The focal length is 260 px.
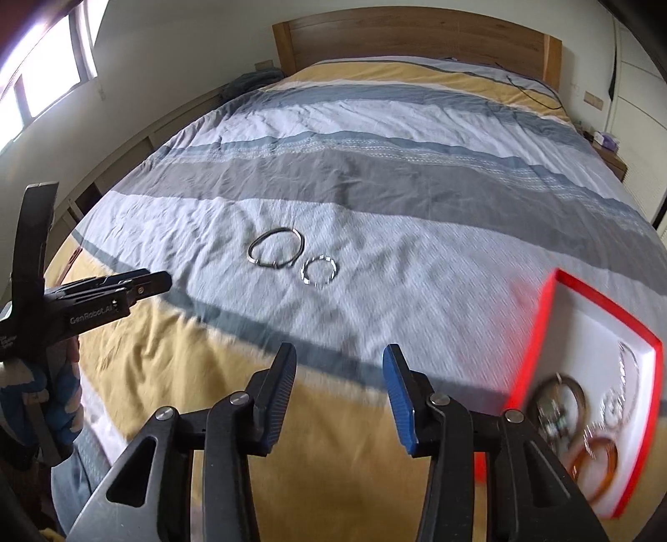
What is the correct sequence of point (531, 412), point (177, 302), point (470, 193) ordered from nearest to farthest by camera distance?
1. point (531, 412)
2. point (177, 302)
3. point (470, 193)

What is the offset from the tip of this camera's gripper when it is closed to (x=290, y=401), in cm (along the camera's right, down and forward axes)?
(-4.2, 6.1, 6.6)

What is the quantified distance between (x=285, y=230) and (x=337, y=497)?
0.30m

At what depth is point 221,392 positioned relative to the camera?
0.657 feet

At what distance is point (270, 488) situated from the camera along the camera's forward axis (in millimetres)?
148

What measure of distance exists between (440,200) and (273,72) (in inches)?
72.36

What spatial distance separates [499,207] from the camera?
29.5 centimetres

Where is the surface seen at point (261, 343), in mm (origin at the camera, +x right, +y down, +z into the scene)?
(-73, 56, 228)

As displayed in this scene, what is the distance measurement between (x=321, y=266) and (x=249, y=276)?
0.08 metres

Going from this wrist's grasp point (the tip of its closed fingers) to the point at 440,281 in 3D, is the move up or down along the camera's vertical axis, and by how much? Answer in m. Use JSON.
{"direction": "up", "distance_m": 0.039}

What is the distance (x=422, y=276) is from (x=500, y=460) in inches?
8.48

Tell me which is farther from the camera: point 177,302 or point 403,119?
point 403,119

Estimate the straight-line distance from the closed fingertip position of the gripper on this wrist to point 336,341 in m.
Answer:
0.10

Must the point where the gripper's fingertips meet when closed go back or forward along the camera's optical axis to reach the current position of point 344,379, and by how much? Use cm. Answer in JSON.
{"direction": "forward", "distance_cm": 7.3}

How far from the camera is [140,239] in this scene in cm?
37.4

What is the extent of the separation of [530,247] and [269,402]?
31.8 cm

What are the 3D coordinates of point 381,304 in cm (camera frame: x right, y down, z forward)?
(3.9, 2.0, 23.9)

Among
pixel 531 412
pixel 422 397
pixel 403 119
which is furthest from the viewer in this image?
pixel 403 119

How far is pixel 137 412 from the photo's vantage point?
0.19m

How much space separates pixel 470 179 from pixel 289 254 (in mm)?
296

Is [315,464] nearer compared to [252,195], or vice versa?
[315,464]

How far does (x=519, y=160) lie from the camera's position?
1.235 feet

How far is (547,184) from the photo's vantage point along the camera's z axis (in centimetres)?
32.1

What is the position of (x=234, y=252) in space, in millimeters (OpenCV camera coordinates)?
(-134, -41, 307)

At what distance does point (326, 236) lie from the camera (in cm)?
30.1

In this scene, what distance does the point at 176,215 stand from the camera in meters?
0.40

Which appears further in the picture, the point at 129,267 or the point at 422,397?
the point at 129,267
